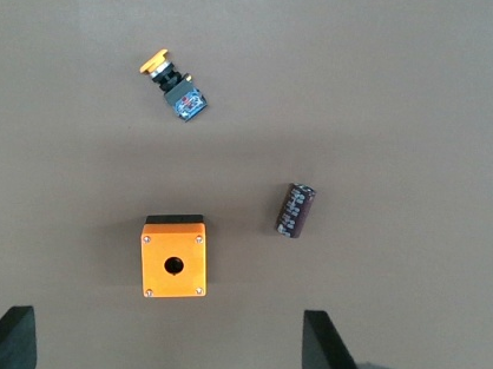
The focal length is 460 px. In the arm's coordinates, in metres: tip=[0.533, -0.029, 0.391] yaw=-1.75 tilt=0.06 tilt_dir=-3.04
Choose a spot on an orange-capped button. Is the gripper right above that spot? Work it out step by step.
Orange-capped button: pixel (173, 85)
Spot straight below the gripper: (185, 146)
Offset right in the picture ≈ -0.011 m
Offset up in the picture ≈ 0.074 m
Picture right, in the arm's axes = (cos(yaw), sin(yaw)) = (cos(-1.75), sin(-1.75)) = (-0.178, -0.984)
Picture up, in the arm's axes = (-sin(yaw), cos(yaw)) = (0.984, -0.178)
Move = offset right · picture right + offset up · picture up = -0.011 · (-0.178, -0.984) + 0.074 · (0.984, -0.178) = (0.075, -0.002) m
New position = tip + move = (0.533, -0.029) + (0.075, -0.002) = (0.608, -0.031) m
Distance to move = √(0.075² + (-0.002)²) = 0.075 m
Lined up (within 0.02 m)? 0.075 ≥ 0.02, so no
